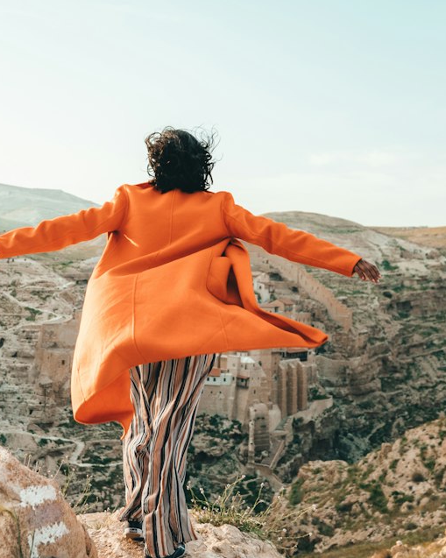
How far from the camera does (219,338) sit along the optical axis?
3.70 metres

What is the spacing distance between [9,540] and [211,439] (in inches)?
1078

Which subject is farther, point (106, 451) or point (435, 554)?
point (106, 451)

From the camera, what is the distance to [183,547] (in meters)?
4.03

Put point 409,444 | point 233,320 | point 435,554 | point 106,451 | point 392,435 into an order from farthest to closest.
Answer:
point 392,435
point 106,451
point 409,444
point 435,554
point 233,320

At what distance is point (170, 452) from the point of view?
3908 millimetres

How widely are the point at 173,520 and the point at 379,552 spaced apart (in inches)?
403

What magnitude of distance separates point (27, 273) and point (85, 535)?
38954 mm

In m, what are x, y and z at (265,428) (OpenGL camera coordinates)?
(1.87, -6.85, -30.85)

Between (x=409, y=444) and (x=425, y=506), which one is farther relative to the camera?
(x=409, y=444)

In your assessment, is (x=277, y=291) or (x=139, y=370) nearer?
(x=139, y=370)

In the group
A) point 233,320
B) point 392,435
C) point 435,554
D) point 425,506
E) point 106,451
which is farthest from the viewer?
point 392,435

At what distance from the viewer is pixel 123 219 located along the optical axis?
13.6 ft

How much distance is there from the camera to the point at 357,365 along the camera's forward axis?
41397 mm

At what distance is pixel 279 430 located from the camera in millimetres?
31782

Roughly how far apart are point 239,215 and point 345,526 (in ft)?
52.0

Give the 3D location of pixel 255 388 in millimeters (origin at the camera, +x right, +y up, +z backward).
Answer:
(1454, -5106, -31479)

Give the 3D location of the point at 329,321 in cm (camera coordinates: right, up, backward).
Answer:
(670, -278, -4426)

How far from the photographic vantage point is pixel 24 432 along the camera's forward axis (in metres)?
27.9

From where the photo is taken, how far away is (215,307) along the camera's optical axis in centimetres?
378

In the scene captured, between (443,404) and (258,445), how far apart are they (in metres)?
16.4

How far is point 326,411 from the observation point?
3618 centimetres

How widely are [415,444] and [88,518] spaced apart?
17.6m
